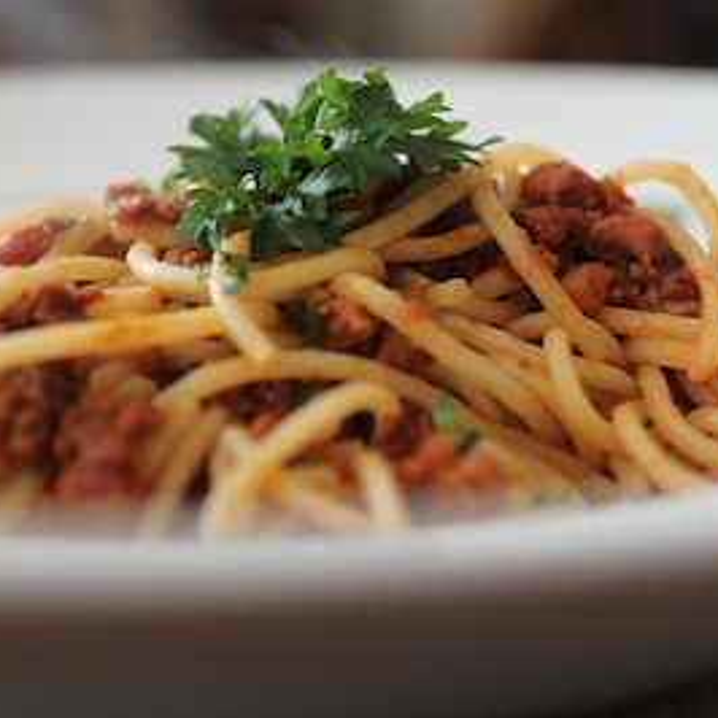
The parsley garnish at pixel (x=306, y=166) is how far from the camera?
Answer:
~0.428 m.
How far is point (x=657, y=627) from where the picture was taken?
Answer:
~0.304 m.
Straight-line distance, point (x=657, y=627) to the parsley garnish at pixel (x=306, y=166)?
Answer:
~0.139 m.
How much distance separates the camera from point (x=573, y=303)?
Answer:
~0.439 m.
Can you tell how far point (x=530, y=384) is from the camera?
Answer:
~0.419 m.
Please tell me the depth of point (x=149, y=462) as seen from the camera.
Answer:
~0.378 m.
